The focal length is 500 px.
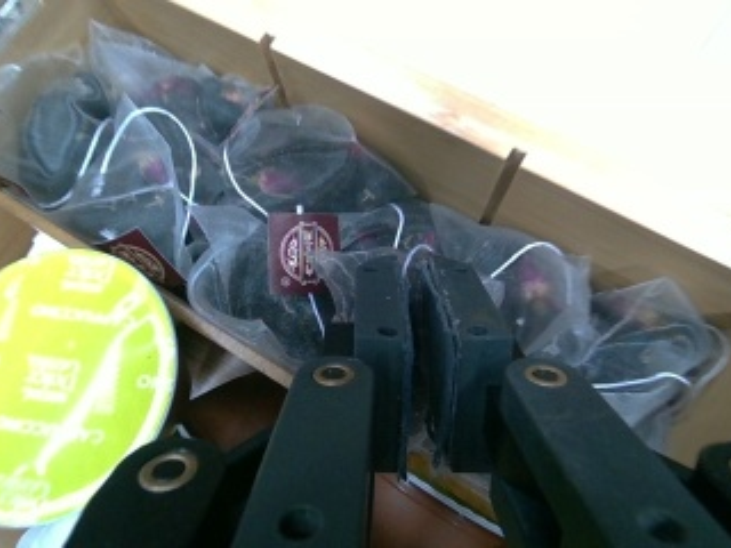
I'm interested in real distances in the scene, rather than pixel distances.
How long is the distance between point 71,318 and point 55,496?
3.3 centimetres

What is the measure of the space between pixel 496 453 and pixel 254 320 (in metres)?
0.065

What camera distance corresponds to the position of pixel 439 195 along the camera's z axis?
0.468 ft

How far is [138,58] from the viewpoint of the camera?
13.5cm

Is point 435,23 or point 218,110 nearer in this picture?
point 218,110

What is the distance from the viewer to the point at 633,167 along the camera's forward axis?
11.1 centimetres

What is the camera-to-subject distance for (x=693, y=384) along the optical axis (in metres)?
0.118

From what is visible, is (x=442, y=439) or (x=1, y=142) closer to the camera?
(x=442, y=439)

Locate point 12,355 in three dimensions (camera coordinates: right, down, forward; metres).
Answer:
(-0.070, 0.016, 0.097)

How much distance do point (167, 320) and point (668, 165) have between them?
19.2 centimetres

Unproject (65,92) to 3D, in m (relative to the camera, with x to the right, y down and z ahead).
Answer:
(-0.088, -0.053, 0.143)

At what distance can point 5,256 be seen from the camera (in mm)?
165

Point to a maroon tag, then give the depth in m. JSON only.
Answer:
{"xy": [302, 245], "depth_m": 0.127}

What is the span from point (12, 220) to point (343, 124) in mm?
119

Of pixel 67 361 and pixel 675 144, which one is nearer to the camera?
pixel 67 361

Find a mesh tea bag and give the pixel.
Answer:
(263,284)

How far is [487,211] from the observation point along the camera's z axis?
0.446 feet

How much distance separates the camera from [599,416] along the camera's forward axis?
0.064 m

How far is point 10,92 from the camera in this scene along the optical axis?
0.134 m
